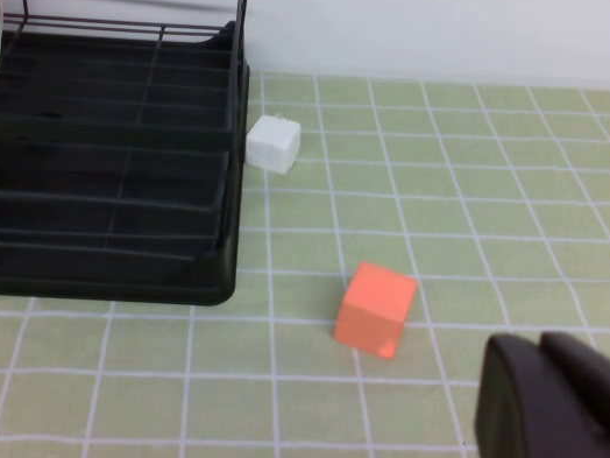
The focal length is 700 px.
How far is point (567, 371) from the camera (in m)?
0.100
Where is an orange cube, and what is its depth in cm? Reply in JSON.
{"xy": [376, 309], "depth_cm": 41.4}
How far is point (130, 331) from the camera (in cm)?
44.3
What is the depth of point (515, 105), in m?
0.686
